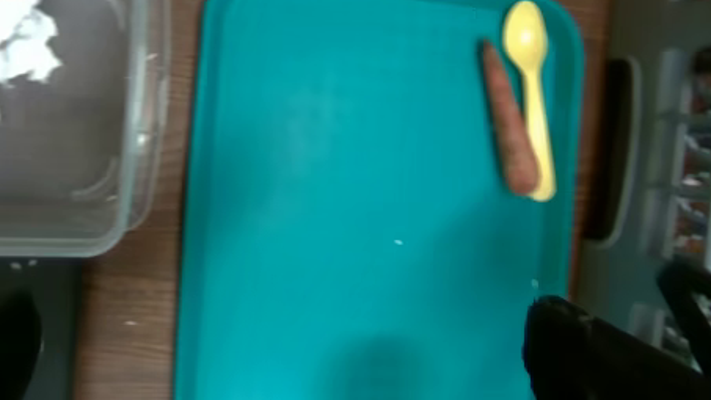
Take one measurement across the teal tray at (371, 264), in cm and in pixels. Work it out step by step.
Real span ≈ 30.4 cm
Edge pixels: (188, 184), (572, 210)
Span in pixels = √((572 - 188)² + (210 - 184)²) = 385 px
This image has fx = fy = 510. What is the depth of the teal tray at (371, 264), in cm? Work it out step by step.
Depth = focal length · real span / span in pixels = 510 · 30.4 / 385 = 40.3 cm
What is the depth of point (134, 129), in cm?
26.9
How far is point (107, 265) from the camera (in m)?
0.364
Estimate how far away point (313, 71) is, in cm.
38.5
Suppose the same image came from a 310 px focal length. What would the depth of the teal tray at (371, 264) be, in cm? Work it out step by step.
Depth = focal length · real span / span in pixels = 310 · 30.4 / 385 = 24.5 cm
